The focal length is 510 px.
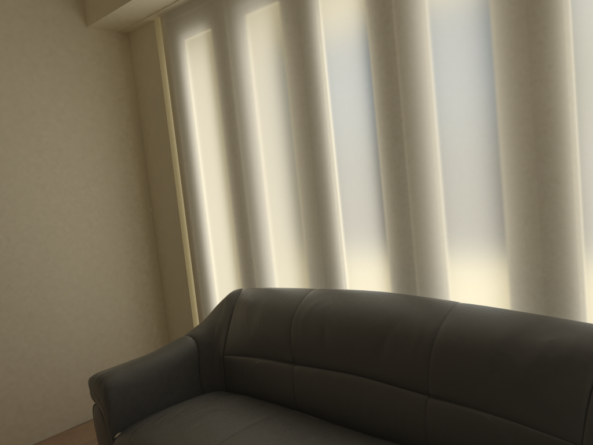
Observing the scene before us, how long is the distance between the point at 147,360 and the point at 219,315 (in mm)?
444

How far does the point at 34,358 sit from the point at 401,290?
231 cm

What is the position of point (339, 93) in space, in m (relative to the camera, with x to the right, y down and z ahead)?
(0.20, -0.62, 2.47)

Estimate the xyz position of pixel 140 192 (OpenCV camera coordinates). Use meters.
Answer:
(-1.13, -0.22, 3.72)

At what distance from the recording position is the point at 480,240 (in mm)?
2097

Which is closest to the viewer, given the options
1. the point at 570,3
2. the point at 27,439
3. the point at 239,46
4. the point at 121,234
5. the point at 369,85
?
the point at 570,3

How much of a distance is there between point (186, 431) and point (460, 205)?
4.84 feet

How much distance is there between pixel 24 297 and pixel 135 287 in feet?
2.45

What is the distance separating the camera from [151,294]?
149 inches

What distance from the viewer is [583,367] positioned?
1585 millimetres

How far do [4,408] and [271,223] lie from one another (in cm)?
193

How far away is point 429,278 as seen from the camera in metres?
2.28

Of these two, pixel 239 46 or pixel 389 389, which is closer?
pixel 389 389

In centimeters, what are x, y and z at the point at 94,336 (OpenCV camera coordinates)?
(-136, 77, 345)

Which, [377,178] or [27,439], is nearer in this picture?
[377,178]

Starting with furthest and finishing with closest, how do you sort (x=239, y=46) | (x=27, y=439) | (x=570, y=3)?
(x=27, y=439) → (x=239, y=46) → (x=570, y=3)

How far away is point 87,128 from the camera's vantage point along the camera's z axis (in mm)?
3442

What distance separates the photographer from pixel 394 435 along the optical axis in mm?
1971

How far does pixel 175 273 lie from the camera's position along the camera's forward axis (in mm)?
3683

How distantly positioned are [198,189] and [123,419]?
148cm

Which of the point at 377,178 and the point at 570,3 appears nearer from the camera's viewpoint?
the point at 570,3

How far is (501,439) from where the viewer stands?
168 centimetres

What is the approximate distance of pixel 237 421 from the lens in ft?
7.08
